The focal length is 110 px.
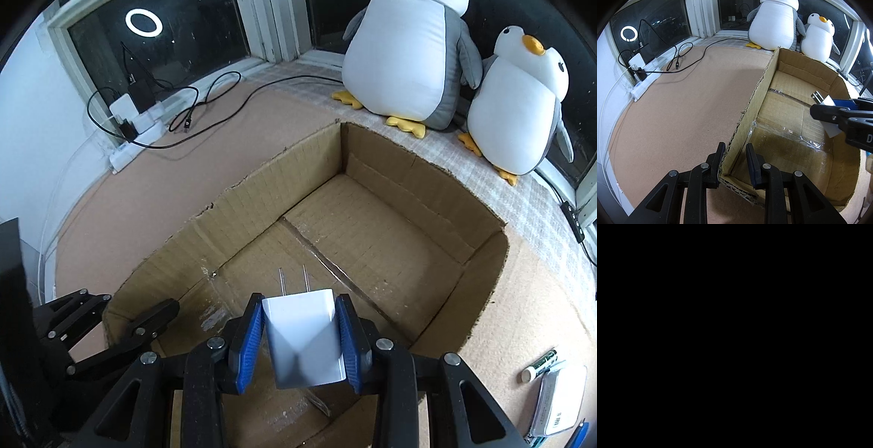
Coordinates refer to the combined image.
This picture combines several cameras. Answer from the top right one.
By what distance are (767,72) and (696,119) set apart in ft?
0.455

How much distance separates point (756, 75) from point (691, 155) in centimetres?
20.8

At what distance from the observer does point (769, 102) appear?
7.03 inches

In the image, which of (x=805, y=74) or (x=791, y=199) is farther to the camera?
(x=805, y=74)

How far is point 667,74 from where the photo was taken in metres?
0.258

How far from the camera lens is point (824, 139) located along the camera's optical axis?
0.134 meters

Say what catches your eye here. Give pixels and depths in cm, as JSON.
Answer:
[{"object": "white power strip", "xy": [648, 78], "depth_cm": 22.6}]

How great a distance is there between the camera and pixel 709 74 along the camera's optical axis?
0.235 metres

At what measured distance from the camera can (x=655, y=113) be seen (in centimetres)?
18.4

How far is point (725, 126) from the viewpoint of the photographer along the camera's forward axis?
16.3 centimetres

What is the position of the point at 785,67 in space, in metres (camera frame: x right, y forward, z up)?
(0.120, 0.213, 0.120)

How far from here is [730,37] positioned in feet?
1.301

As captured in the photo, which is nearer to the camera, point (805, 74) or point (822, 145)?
point (822, 145)

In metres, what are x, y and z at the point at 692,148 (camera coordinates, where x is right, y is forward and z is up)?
(-0.065, 0.146, -0.047)

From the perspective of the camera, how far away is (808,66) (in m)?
0.180

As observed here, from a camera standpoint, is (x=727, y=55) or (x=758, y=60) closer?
(x=758, y=60)

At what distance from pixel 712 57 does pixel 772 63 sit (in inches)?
8.18

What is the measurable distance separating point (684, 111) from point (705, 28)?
0.491m
